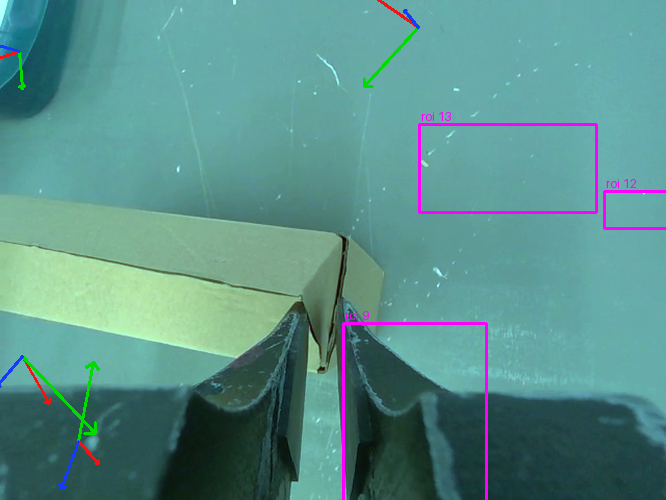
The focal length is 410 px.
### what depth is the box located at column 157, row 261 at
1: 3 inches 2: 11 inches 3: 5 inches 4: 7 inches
4

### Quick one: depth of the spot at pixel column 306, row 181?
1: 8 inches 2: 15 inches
2

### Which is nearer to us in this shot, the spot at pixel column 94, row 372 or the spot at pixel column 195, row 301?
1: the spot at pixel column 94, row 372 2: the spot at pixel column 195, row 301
2

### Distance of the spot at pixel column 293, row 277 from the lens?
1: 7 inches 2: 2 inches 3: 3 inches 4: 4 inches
1

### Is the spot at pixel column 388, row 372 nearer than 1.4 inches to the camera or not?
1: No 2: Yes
1

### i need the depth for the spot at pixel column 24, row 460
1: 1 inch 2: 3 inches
1

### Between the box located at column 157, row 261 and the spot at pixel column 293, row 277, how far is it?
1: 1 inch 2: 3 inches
2

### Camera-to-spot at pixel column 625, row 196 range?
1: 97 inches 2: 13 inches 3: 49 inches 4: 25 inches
2

